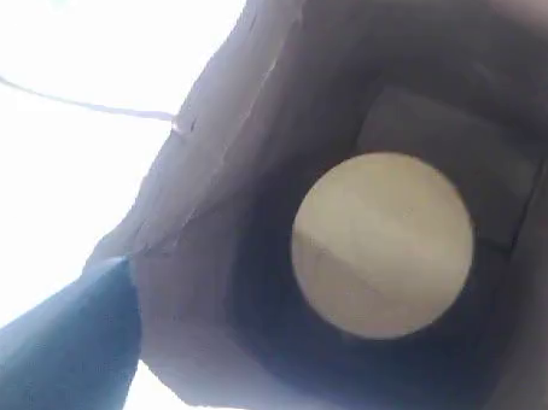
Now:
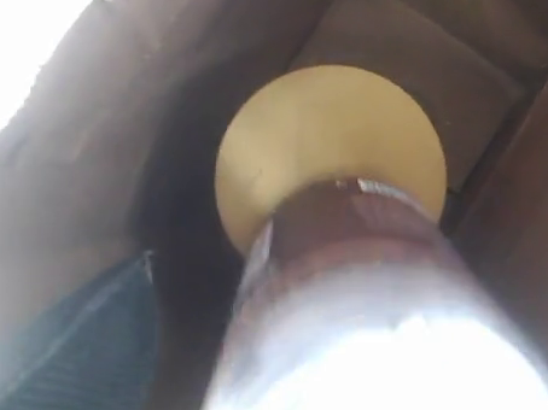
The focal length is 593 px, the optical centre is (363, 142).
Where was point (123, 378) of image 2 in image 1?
on the gripper
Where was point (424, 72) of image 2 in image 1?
[456, 151]
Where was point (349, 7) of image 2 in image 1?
[382, 113]
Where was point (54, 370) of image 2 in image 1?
on the gripper
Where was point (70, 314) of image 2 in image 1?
on the gripper
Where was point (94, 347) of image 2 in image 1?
on the gripper
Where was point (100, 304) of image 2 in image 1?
on the gripper
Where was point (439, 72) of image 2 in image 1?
[470, 148]
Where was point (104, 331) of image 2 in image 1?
on the gripper
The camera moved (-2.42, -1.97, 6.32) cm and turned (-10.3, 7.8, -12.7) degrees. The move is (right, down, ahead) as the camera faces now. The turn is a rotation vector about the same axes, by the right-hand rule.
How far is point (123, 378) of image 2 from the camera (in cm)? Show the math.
In image 1: it moves with the camera, so can't triangulate
Depth by eye ≈ 10.3 cm
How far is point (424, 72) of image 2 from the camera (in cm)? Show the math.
In image 1: (456, 151)
Lens distortion: small
With the camera's turn undone = (456, 151) rotated by (10.3, -7.8, 12.7) degrees = (383, 56)
Parallax in x = 383 - 424 = -41 px
Pixels from centre = 383 - 363 = 20 px
Depth = (focal length · move right - pixels from centre · move ahead) / parallax = (593 · (-2.42) - 20 · 6.32) / (-41) = (-1435.06 - 126.4) / (-41) = -1561.46 / (-41) = 38.1 cm
